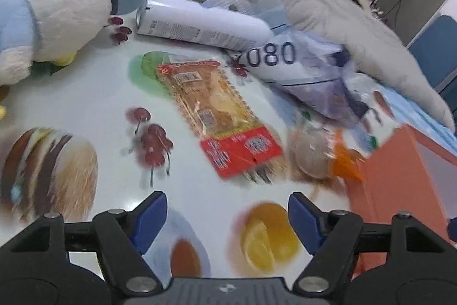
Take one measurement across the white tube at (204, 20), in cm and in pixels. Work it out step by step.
True size ≈ 5.2 cm
Edges: (201, 43), (207, 7)
Apparent size = √((207 - 201)² + (43 - 7)²) = 36 px
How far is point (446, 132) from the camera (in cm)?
78.4
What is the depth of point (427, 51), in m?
1.521
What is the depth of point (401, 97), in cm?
73.3
